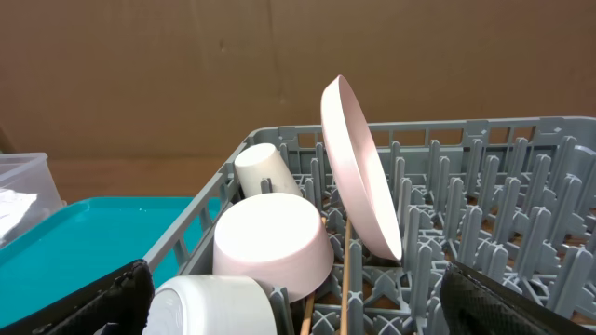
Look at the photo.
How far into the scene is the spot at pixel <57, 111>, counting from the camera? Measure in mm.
719 mm
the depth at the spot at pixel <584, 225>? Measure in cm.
33.1 cm
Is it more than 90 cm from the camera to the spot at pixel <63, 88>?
No
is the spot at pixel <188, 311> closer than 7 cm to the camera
No
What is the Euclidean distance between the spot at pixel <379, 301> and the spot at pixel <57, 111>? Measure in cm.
82.7 cm
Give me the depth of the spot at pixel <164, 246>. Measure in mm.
252 mm
